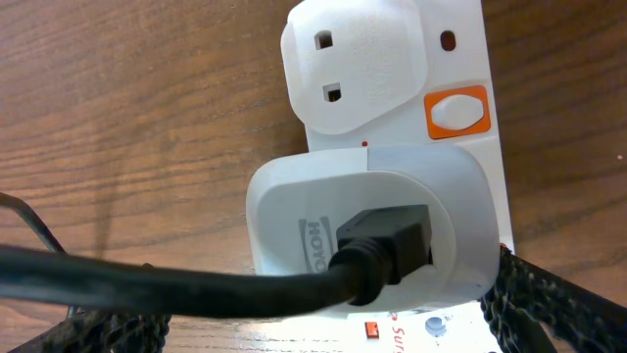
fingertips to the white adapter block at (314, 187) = 3.3 cm
